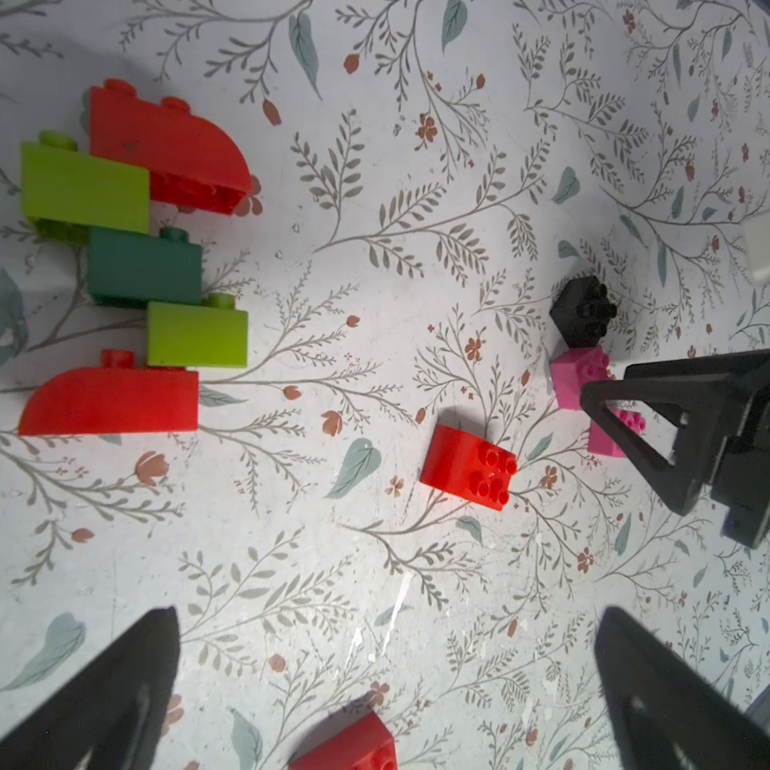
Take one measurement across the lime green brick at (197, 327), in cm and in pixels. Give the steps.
Actual size ≈ 1.9 cm
Edges: (197, 306), (197, 366)
Apparent size = 366 - 306 = 60 px
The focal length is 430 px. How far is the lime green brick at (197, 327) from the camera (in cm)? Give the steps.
Distance from the camera = focal length · actual size / apparent size = 430 · 1.9 / 60 = 13.6 cm
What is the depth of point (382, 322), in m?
0.219
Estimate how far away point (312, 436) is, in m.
0.202
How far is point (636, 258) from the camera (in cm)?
33.8
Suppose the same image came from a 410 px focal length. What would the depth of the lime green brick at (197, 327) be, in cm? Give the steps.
Distance from the camera = focal length · actual size / apparent size = 410 · 1.9 / 60 = 13.0 cm
